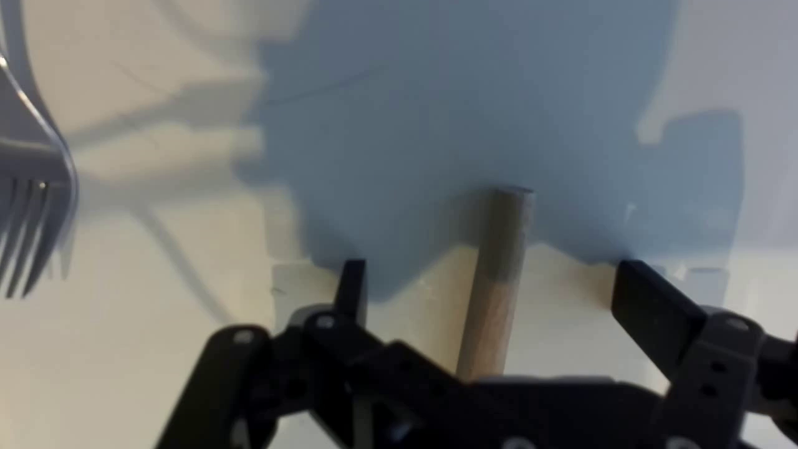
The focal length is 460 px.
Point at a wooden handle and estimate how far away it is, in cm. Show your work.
Location: (500, 259)
Opposite edges: (473, 281), (517, 289)
Apparent size = √((517 − 473)² + (289 − 281)²) = 45 px
Actual size ≈ 1.5 cm
Distance = focal length × actual size ÷ apparent size = 460 × 1.5 ÷ 45 = 15.3 cm
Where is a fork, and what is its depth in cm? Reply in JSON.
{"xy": [37, 167], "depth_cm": 14.6}
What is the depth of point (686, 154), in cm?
14.4
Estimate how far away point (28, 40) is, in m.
0.139
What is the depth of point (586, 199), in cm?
14.8
